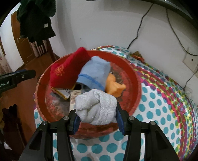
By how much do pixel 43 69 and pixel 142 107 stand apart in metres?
1.920

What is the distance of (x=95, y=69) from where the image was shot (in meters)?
0.157

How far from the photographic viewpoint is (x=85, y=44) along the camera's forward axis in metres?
0.605

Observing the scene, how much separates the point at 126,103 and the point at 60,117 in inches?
7.23

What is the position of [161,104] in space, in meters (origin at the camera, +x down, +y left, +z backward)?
(0.068, -0.206, -0.184)

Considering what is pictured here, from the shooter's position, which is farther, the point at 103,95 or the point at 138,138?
the point at 103,95

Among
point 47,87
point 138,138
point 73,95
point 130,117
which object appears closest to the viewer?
point 138,138

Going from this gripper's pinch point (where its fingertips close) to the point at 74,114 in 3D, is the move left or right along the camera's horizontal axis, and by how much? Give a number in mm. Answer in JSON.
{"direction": "left", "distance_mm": 30}

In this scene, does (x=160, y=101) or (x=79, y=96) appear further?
(x=160, y=101)

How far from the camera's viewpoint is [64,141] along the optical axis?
4.5 centimetres

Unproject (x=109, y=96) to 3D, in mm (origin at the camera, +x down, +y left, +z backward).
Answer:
(16, -14, -97)

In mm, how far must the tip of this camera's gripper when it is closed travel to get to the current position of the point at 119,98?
97

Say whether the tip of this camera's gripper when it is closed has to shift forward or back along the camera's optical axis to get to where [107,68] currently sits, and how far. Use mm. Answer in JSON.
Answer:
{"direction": "forward", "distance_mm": 47}

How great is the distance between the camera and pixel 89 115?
0.083 m

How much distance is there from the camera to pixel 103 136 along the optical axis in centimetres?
14.3

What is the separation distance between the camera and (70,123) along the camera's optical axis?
0.071 meters

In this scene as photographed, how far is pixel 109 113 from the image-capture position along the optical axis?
8.9 centimetres

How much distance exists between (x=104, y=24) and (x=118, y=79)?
1.193 ft

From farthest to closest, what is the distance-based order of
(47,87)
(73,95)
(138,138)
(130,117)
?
(47,87), (73,95), (130,117), (138,138)

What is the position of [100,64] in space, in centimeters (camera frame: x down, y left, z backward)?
(-4.2, -0.3, -16.7)

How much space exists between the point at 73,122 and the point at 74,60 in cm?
11.4

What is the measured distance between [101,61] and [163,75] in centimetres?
32.0

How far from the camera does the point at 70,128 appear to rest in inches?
2.59

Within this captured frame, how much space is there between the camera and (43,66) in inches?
58.98

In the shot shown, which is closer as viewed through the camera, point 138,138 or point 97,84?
point 138,138

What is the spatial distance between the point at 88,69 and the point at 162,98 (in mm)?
262

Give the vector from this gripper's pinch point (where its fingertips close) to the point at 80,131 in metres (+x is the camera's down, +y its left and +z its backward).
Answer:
(0.068, 0.042, -0.012)
